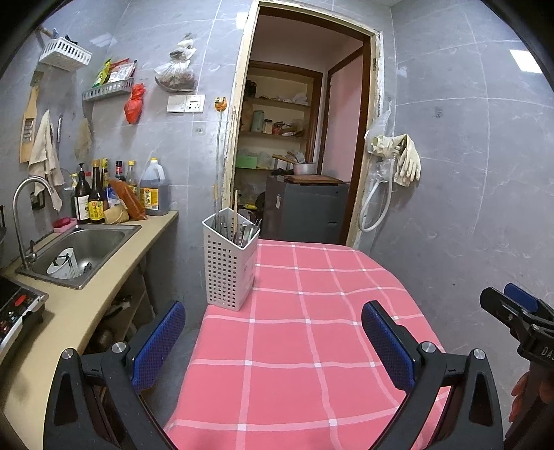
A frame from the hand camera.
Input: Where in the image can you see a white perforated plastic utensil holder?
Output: 229,262
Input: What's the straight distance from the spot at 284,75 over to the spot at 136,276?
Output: 227.8 centimetres
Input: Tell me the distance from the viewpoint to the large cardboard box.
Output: No large cardboard box visible
